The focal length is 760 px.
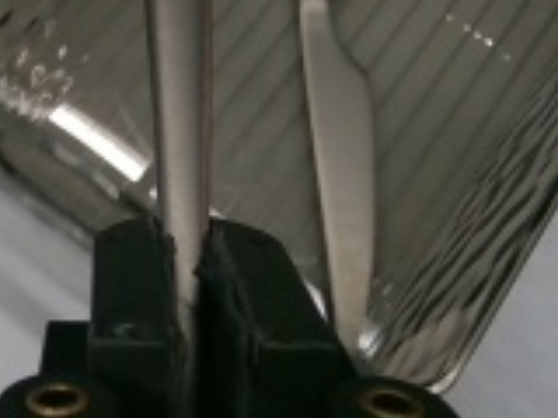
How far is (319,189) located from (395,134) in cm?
3.5

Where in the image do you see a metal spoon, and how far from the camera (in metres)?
(176, 15), 0.085 metres

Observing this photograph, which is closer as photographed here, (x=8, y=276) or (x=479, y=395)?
(x=8, y=276)

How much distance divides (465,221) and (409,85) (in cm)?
5.6

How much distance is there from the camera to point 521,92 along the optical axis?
0.280 metres

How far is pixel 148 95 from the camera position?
0.819 ft

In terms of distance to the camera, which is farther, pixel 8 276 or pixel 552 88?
pixel 552 88

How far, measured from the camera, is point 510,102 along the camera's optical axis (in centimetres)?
27.8

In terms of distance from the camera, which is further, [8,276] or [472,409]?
[472,409]

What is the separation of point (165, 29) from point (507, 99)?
0.212 metres

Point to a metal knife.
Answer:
[333,102]

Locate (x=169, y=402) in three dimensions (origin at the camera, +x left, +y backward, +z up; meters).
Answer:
(0.011, -0.074, -0.019)

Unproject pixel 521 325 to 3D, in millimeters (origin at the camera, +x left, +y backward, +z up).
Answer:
(-71, -253, -36)

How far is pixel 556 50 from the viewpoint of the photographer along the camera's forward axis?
0.288 meters

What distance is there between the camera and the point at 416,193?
0.260m

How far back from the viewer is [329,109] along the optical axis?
0.260m

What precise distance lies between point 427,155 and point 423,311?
0.068 meters

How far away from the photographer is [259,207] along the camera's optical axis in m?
0.246

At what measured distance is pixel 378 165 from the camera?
26.0cm
